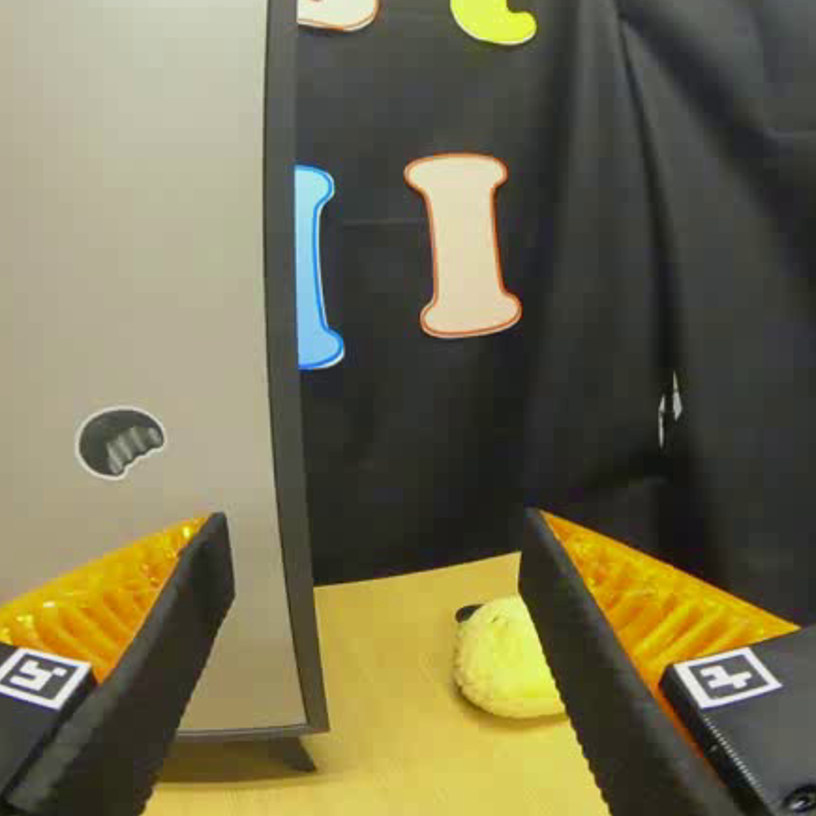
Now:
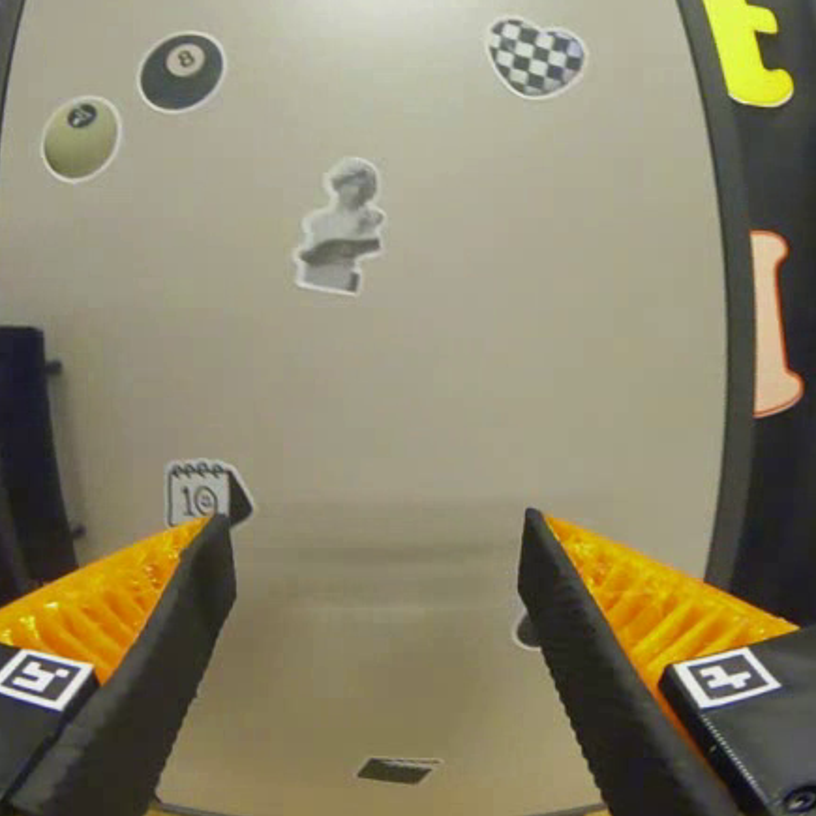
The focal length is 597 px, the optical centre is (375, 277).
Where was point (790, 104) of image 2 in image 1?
[530, 44]
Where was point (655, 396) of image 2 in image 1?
[187, 209]
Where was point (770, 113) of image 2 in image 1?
[505, 50]
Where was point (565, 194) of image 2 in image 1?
[119, 32]
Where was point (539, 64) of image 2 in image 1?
out of view
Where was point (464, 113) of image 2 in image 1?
out of view
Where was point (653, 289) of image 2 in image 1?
[190, 112]
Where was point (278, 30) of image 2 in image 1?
out of view
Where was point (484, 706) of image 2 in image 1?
[68, 542]
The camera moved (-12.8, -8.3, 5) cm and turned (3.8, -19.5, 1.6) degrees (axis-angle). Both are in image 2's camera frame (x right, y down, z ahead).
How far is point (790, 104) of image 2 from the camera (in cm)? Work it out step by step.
Match in image 1: (530, 44)
Lens distortion: too large to triangulate
Depth ~ 79.4 cm
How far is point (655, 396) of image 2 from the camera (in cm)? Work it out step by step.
Match in image 1: (187, 209)
Lens distortion: too large to triangulate
Depth ~ 26.1 cm
